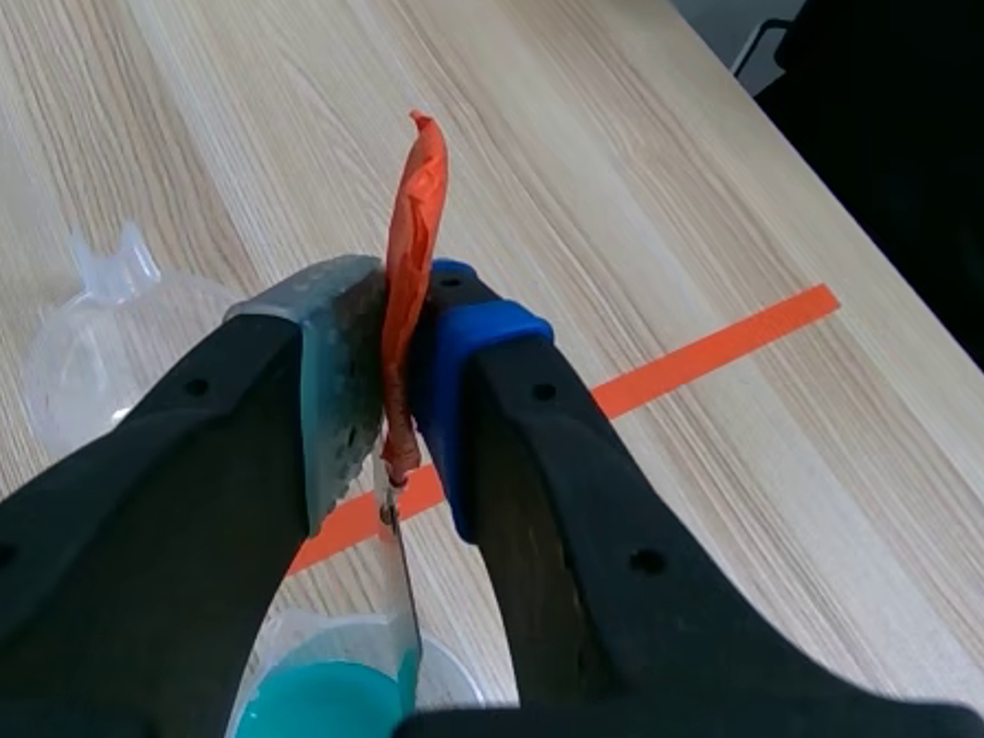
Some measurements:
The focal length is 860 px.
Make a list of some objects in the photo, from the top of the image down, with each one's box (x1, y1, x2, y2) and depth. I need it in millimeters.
- clear plastic lid: [22, 222, 239, 457], 408 mm
- orange tape strip: [290, 286, 839, 573], 408 mm

